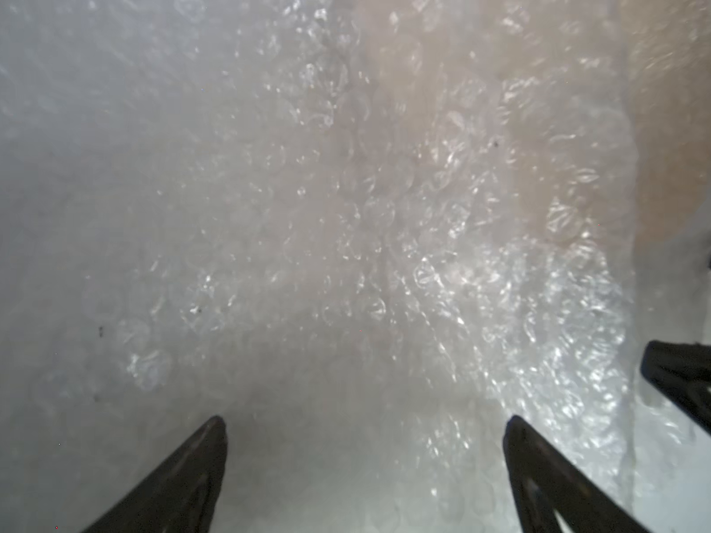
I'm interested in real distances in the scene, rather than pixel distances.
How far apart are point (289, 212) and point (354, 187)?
0.092 feet

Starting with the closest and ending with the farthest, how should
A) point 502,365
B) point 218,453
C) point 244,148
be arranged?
point 218,453 → point 244,148 → point 502,365

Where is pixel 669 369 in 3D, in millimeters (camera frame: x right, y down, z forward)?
(107, 33, 99)

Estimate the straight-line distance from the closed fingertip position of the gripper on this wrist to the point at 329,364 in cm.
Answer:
2.7

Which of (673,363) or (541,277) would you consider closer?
(673,363)

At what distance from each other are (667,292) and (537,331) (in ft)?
0.312

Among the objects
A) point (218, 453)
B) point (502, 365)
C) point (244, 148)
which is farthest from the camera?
point (502, 365)

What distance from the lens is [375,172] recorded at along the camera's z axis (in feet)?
0.408

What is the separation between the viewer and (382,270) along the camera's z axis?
0.123 m

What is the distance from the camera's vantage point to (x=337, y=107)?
4.82 inches

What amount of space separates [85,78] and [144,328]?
0.270 ft

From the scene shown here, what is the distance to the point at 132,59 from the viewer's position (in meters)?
0.107

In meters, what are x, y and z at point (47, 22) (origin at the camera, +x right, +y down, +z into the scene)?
(-0.104, -0.077, 0.102)

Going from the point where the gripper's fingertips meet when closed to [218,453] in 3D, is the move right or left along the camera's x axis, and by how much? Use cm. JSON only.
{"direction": "left", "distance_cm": 4.4}

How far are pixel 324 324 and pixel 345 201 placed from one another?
0.152ft

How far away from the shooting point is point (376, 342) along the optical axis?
122 millimetres

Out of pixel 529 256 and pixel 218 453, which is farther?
pixel 529 256

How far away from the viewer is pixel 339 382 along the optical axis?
0.384 feet

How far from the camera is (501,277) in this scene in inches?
5.39

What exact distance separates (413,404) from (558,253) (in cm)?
9.9

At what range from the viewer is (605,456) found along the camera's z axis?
0.485ft

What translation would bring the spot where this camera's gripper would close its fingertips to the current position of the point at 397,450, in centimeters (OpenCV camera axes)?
(1.4, 2.0, 2.5)

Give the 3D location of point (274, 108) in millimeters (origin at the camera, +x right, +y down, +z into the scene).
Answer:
(-31, -58, 117)

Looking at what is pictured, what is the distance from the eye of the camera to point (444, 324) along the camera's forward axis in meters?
0.129

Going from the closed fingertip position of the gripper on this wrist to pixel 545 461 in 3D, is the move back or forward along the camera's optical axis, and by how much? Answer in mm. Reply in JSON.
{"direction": "back", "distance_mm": 22}

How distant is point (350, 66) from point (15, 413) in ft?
0.522
